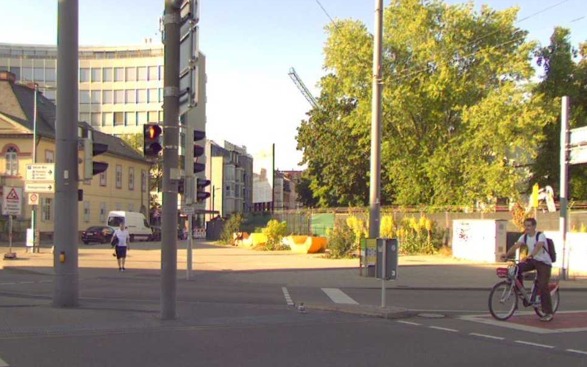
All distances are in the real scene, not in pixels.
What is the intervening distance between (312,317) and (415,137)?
4497 centimetres

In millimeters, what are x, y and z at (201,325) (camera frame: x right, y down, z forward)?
(-1399, 2077, 9038)

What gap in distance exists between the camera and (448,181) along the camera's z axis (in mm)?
53164

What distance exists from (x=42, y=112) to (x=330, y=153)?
27.7 metres

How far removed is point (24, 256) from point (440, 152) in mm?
35780

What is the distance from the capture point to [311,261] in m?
26.1

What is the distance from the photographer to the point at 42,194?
50.7 metres

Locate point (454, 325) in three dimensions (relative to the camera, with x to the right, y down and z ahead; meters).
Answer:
(2.48, 2.15, 9.92)

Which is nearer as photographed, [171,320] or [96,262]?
[171,320]

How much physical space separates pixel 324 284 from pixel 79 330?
9.77 meters

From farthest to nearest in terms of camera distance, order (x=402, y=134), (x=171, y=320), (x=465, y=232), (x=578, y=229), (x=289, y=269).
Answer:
(x=402, y=134) > (x=465, y=232) > (x=578, y=229) > (x=289, y=269) > (x=171, y=320)

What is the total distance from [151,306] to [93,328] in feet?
8.57

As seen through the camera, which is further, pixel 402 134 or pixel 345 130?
pixel 345 130

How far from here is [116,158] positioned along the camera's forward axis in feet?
215

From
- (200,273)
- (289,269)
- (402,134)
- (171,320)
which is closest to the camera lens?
(171,320)

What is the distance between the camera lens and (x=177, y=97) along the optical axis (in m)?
10.1

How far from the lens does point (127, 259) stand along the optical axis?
2602 cm

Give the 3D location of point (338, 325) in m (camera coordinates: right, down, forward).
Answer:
(0.67, 2.10, 9.45)

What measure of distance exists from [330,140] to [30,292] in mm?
48711

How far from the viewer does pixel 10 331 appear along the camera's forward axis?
7.80m

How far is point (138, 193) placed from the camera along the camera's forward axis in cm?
7113

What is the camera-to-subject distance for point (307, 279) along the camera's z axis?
60.6ft

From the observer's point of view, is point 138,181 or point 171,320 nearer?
point 171,320
